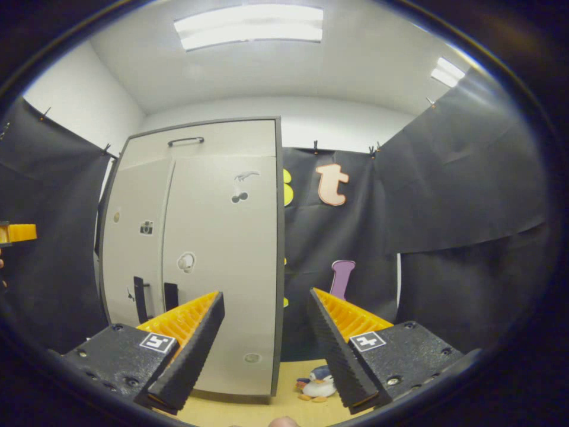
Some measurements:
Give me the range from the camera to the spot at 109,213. 405 millimetres
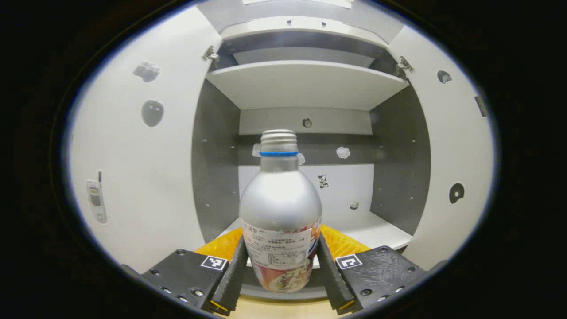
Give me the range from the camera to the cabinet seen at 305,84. 297 millimetres
